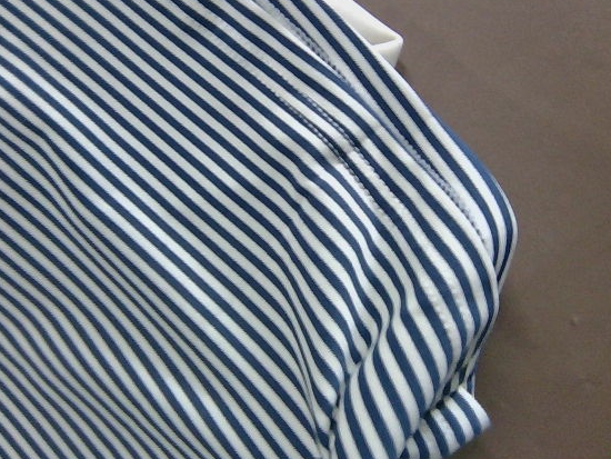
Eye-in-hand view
(1) Is point (x=54, y=167) in excess of 470 mm from the lens?
A) No B) Yes
Solution: A
(2) How much distance separates the camera from point (x=207, y=128)?
A) 200 mm B) 293 mm C) 94 mm D) 137 mm
Solution: A
(3) Roughly how far is point (x=207, y=128) from point (x=54, y=167) in the actual scene?
A) 33 mm B) 66 mm
Solution: B
